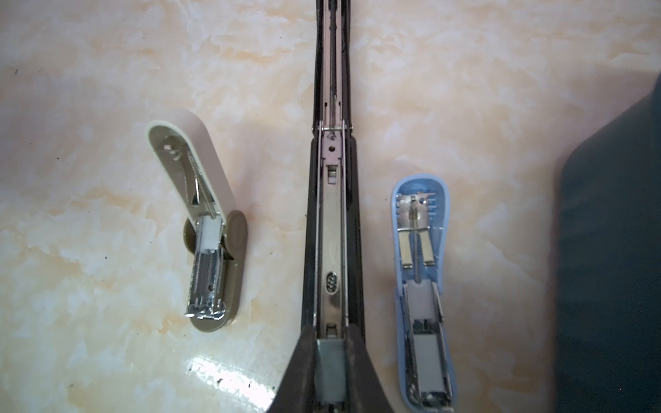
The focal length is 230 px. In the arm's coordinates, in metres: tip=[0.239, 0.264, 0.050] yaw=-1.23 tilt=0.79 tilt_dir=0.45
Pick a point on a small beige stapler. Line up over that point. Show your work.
Small beige stapler: pixel (177, 135)
Going straight down, the gripper lands at: (326, 339)
Error right in the image ≈ -0.062 m
Error up in the image ≈ 0.078 m
Image right, in the arm's axes = (cos(yaw), sin(yaw)) = (cos(-1.23), sin(-1.23)) = (0.334, -0.942)
Image up, in the arm's axes = (-sin(yaw), cos(yaw)) = (0.942, 0.334)
Move = error right × image right + error up × image up = -0.062 × (0.334, -0.942) + 0.078 × (0.942, 0.334) = (0.053, 0.084) m
Target = tip + move = (0.239, 0.264) + (0.053, 0.084) = (0.292, 0.348) m
Distance to move = √(0.053² + 0.084²) = 0.099 m
Lined up to begin with (within 0.02 m)? 0.099 ≥ 0.02, so no
